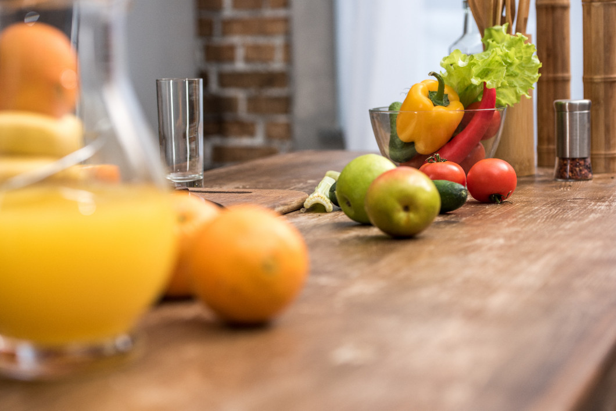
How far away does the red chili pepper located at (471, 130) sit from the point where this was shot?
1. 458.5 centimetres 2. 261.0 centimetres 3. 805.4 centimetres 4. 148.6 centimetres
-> 4
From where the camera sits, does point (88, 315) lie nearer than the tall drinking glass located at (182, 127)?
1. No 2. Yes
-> 2
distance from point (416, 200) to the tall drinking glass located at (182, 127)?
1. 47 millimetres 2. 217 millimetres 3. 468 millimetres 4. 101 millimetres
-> 3
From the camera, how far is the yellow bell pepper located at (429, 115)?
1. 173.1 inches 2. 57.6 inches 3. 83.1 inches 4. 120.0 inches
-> 2
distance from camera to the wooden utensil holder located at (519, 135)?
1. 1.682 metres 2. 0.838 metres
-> 1
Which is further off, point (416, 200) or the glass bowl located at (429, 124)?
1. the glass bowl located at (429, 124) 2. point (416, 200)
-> 1
